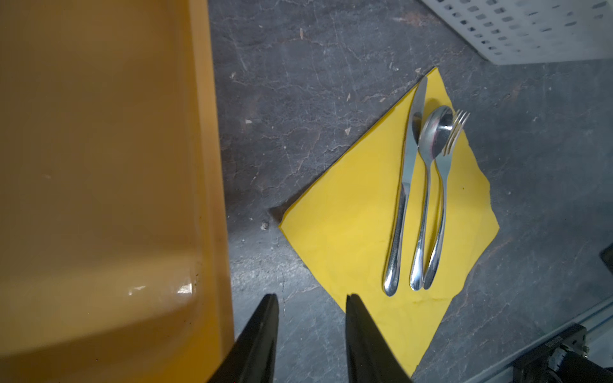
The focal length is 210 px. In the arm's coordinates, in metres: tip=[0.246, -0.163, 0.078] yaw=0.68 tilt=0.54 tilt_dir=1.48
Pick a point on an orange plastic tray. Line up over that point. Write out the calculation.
Orange plastic tray: pixel (99, 166)
Where the gripper would land: (271, 251)
Offset right in the image ≈ -0.092 m
Offset up in the image ≈ 0.059 m
Image right, in the arm's axes = (cos(yaw), sin(yaw)) = (cos(0.68), sin(0.68)) = (0.778, 0.629)
Image up, in the arm's axes = (-sin(yaw), cos(yaw)) = (-0.629, 0.778)
Move = offset right × image right + offset up × image up = -0.092 × (0.778, 0.629) + 0.059 × (-0.629, 0.778) = (-0.109, -0.012) m
New position = tip + move = (0.246, -0.163) + (-0.109, -0.012) = (0.137, -0.175) m
Length of the move = √((-0.109)² + (-0.012)²) = 0.110 m
Lined up before moving (within 0.02 m)? 0.110 ≥ 0.02, so no
